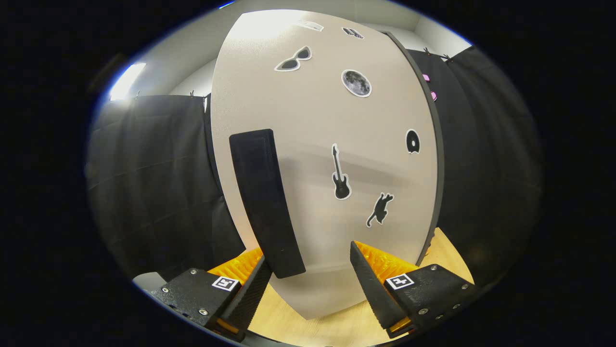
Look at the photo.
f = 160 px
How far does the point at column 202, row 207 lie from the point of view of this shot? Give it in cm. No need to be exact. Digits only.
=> 88
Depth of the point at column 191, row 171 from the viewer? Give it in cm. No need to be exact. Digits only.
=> 84
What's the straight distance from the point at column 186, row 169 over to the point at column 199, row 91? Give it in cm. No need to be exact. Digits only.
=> 86
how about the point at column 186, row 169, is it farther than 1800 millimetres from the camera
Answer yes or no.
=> No
